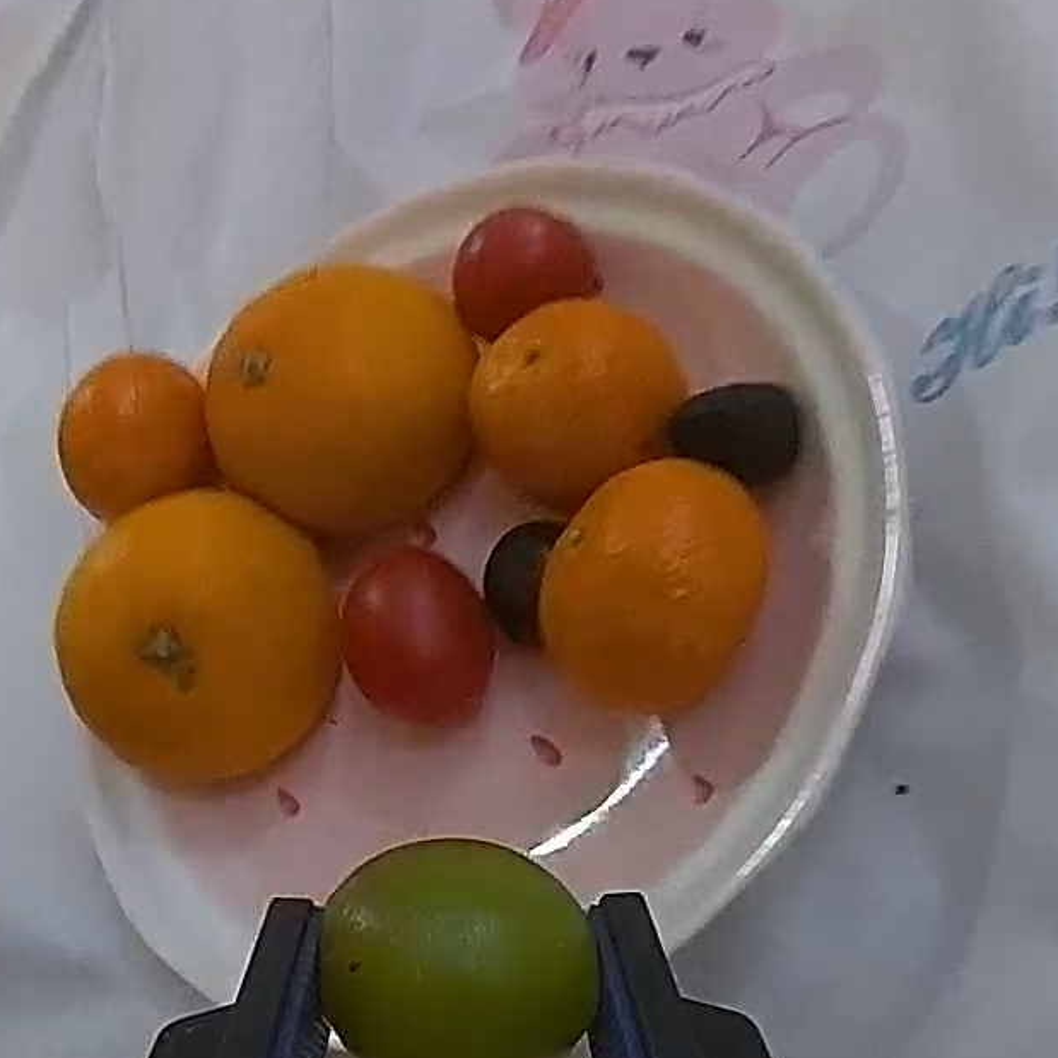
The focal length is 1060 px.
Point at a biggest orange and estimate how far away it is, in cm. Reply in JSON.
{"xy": [197, 634], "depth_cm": 20.4}
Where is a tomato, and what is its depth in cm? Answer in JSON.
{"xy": [416, 634], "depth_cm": 20.5}
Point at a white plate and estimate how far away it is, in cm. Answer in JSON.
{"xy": [846, 588], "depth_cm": 16.4}
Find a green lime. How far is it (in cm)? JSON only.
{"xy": [453, 973], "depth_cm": 10.7}
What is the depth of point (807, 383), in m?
0.183
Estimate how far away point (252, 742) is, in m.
0.219
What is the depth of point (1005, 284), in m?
0.168
